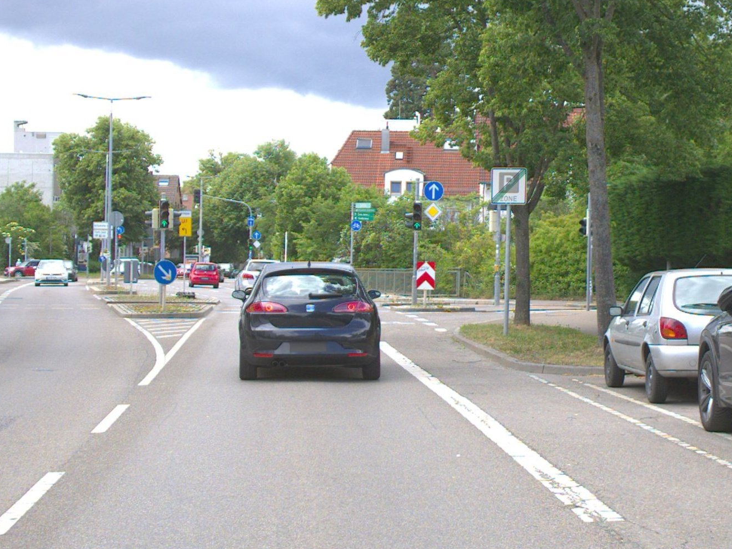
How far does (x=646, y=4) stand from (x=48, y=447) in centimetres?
1310

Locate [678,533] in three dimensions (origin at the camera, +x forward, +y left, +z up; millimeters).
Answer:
(10652, -1755, -1441)

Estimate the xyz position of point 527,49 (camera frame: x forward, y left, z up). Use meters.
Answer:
(25.27, -2.14, 2.97)

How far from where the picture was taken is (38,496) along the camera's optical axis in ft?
40.3

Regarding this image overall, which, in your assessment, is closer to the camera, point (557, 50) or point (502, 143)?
point (557, 50)

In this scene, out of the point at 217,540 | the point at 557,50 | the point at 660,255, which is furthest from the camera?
the point at 660,255

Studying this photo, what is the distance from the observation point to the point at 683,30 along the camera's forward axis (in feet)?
86.4

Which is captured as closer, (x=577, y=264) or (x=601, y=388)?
(x=601, y=388)

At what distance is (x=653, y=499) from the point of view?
1215 cm

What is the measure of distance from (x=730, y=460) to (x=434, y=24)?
1852cm

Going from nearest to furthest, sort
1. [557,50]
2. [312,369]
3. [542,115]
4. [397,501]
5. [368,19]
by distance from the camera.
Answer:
[397,501], [312,369], [557,50], [542,115], [368,19]

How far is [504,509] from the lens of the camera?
38.8ft

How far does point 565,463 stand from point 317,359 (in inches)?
323

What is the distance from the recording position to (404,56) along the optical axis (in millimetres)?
32011

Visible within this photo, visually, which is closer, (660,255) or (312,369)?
(312,369)

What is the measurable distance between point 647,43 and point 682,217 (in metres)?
10.7

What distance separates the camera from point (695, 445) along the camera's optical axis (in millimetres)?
15520

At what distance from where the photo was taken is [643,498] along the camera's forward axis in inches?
481

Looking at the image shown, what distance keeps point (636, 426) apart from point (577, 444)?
1.80m

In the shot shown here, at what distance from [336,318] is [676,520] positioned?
36.7ft

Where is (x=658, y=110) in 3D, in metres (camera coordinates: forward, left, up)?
(31.70, -4.88, 2.72)

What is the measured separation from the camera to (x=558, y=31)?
25.5 meters

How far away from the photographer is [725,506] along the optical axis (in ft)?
38.7
